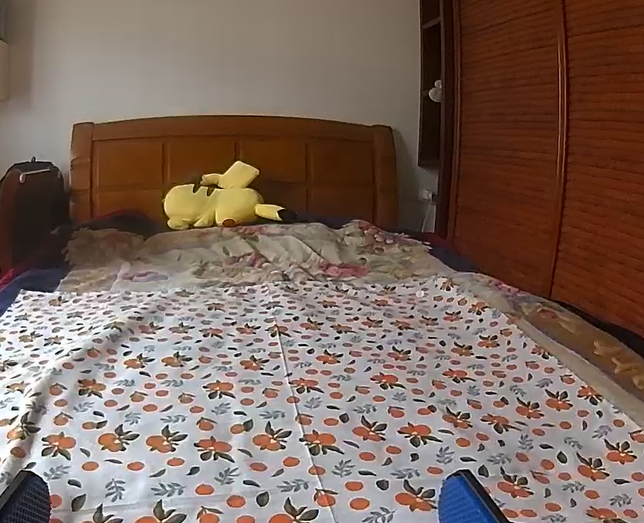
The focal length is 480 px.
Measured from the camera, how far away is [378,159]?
225.6cm

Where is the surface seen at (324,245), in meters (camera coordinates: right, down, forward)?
(0.011, -0.059, 1.787)

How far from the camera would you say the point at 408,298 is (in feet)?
4.139

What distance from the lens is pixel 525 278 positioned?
57.12 inches

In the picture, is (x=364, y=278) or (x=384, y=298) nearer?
(x=384, y=298)

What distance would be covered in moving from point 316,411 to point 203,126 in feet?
5.541

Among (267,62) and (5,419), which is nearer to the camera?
(5,419)

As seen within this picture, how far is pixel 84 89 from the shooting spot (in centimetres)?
191.6

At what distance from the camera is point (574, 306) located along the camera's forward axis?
120.6 cm

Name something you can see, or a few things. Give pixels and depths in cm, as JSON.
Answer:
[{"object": "wooden headboard", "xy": [324, 166], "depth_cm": 217.8}, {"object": "yellow plush toy", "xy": [217, 201], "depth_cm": 188.3}]

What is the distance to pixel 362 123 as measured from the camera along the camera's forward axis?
2.281 m

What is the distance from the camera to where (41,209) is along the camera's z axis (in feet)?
4.812

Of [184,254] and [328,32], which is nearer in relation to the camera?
[184,254]

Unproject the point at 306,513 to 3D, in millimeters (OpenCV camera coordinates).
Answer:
(-9, 258, 442)

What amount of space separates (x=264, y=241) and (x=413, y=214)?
95.4 cm

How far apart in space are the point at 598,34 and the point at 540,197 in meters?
0.554

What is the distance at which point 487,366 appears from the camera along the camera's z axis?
849 millimetres

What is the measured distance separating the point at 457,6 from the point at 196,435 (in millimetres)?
1951
